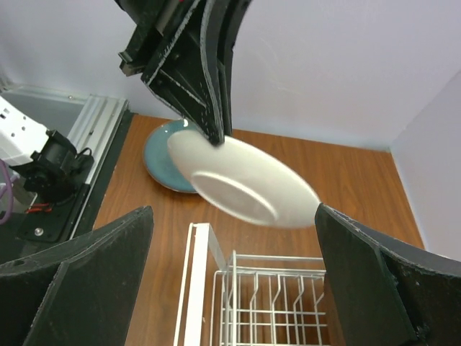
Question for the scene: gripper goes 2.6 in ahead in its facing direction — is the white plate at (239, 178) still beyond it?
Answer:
Yes
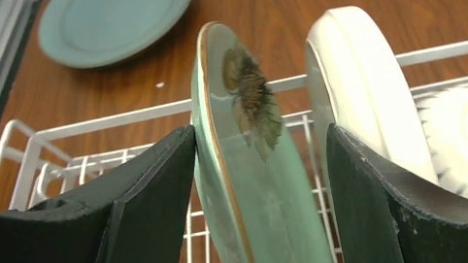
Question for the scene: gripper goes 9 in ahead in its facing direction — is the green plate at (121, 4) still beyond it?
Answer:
Yes
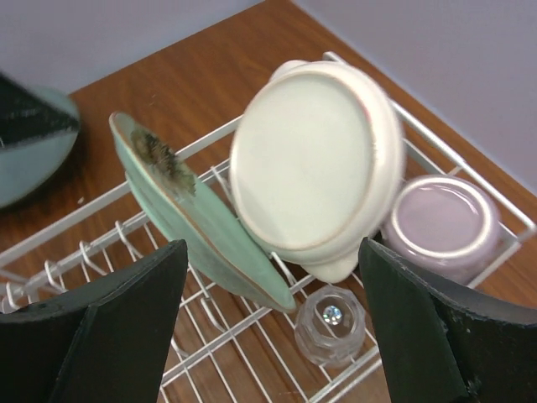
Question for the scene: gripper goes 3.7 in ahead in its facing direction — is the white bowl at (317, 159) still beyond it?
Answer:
Yes
